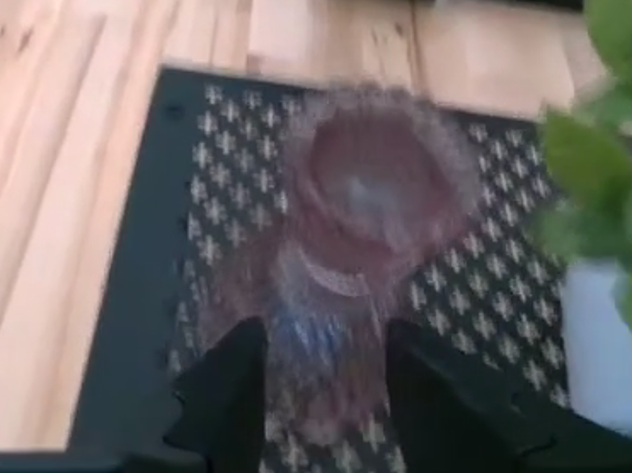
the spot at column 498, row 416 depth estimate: 2.6 inches
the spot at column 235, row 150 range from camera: 8.4 inches
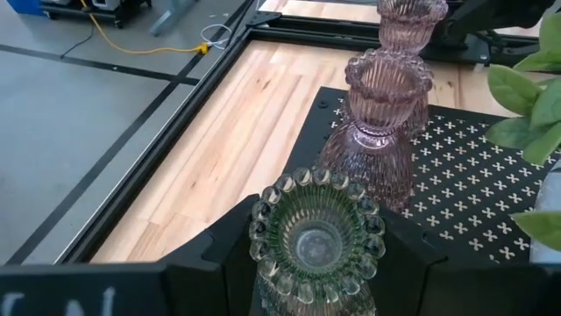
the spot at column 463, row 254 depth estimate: 2.5 inches
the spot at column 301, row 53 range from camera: 21.3 inches
